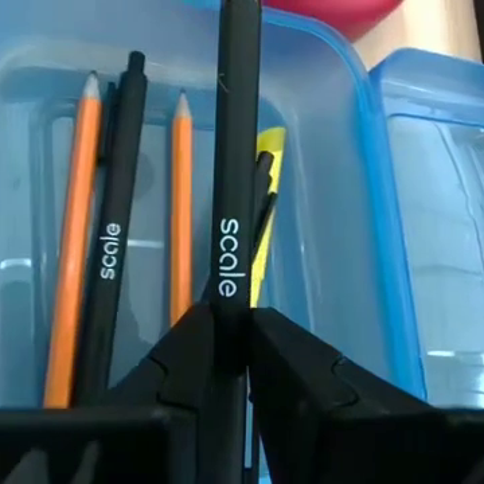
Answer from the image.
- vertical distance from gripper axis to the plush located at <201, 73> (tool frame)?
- not in this picture
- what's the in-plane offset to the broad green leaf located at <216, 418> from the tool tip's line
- not in the image
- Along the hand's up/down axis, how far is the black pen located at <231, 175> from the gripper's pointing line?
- up 3.5cm
